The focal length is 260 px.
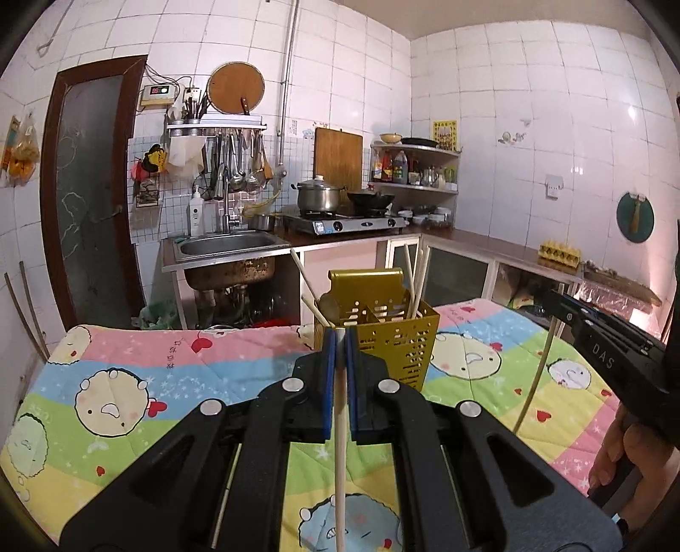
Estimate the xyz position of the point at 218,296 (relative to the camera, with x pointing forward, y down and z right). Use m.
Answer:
(1.458, 0.155, -0.730)

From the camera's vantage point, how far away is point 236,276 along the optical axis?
109.2 cm

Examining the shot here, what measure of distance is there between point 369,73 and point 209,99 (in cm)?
135.2

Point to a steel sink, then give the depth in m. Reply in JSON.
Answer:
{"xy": [229, 251], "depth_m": 1.005}

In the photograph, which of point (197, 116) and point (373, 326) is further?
point (197, 116)

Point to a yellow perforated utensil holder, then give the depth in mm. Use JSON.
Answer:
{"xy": [384, 335], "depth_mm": 300}

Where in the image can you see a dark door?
(89, 191)

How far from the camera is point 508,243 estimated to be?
161.5 cm

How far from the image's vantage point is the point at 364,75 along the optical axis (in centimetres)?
172.8

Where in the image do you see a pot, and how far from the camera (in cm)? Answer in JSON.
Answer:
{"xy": [321, 197], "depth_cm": 137.6}

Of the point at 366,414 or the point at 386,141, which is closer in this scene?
the point at 366,414

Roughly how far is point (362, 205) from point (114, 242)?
1535mm

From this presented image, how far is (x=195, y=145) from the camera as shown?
110.1cm

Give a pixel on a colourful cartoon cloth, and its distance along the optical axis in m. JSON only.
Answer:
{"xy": [140, 382], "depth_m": 0.289}

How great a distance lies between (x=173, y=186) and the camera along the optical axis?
119.9cm

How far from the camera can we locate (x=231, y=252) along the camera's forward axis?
3.278 feet

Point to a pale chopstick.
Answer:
[340,458]

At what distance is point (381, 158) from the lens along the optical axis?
2.02 metres

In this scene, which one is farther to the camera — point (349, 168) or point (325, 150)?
point (349, 168)

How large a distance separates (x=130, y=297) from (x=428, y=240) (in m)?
1.92

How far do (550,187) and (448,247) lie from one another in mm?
950

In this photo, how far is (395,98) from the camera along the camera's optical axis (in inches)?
78.76

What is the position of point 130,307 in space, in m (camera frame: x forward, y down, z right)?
(1.196, 0.224, -1.257)
